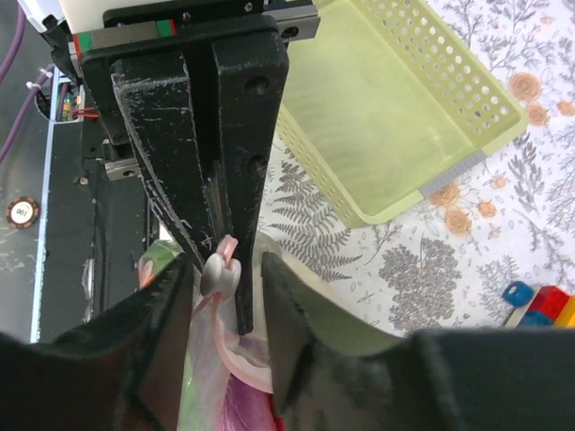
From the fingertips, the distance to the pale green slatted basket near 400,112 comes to 44.0 cm.
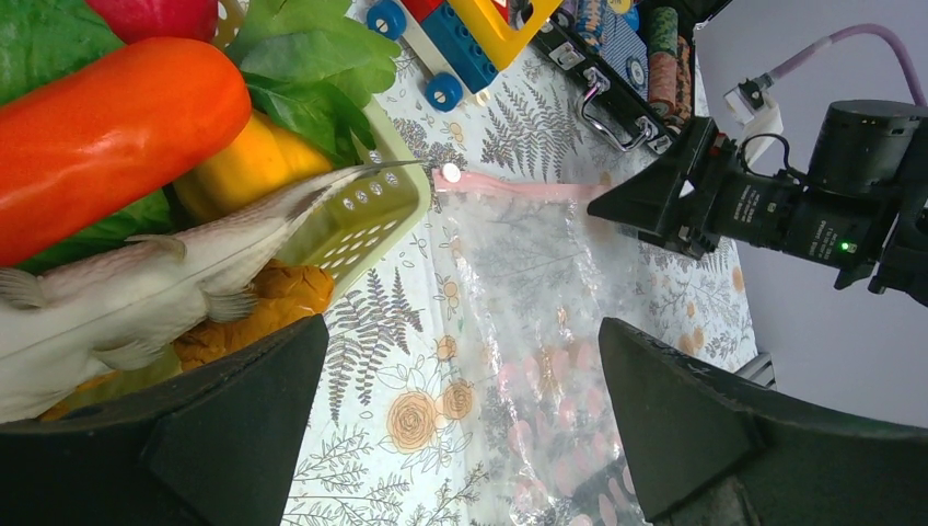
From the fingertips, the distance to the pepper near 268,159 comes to 12.1 cm.
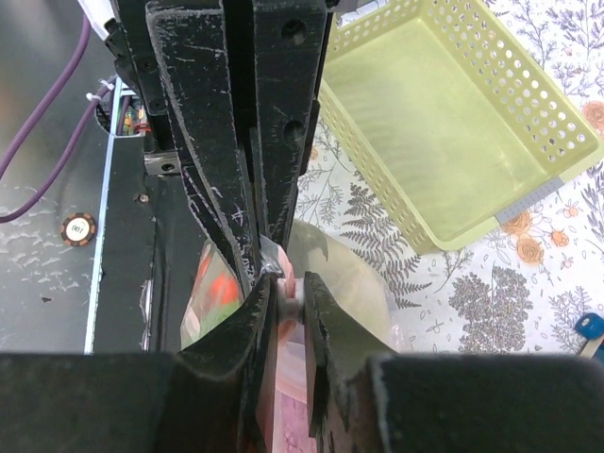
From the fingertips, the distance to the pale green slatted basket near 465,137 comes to 42.7 cm.
